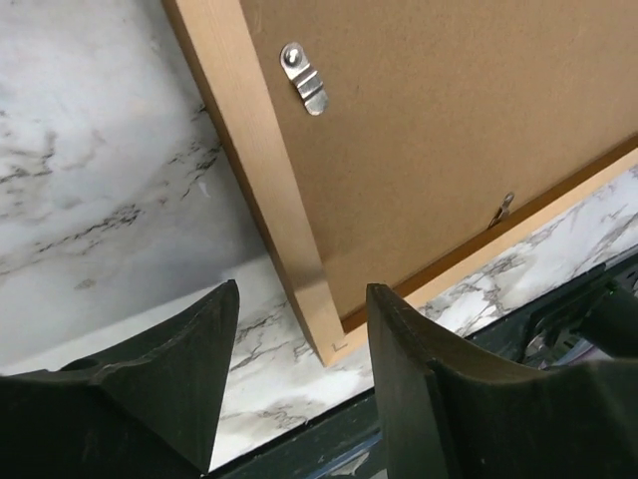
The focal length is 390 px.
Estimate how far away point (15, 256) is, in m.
0.12
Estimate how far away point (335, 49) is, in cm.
12.2
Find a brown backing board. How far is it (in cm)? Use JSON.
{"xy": [389, 205], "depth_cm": 16.9}
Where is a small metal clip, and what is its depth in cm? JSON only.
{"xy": [304, 77], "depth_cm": 12.1}
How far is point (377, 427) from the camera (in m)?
0.31
